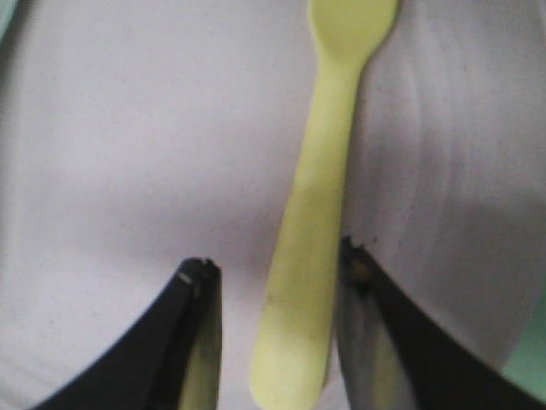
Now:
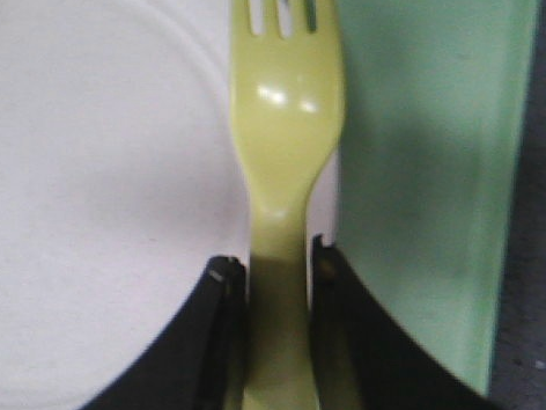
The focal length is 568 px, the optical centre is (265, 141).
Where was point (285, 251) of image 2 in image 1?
moved
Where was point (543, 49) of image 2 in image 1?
out of view
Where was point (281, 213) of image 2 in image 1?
moved
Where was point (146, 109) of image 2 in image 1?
[293, 37]
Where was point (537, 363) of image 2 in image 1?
out of view
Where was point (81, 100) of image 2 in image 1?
[213, 24]
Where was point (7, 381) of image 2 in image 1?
hidden
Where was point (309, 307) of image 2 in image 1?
on the gripper
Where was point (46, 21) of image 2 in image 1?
out of view
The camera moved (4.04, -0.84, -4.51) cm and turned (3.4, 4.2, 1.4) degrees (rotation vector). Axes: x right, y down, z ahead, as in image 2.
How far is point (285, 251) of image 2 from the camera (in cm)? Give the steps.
In image 1: it moved, so can't triangulate
Estimated depth: about 11.0 cm
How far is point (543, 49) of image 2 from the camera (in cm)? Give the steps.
In image 1: out of view, so can't triangulate
Estimated depth: about 22.7 cm
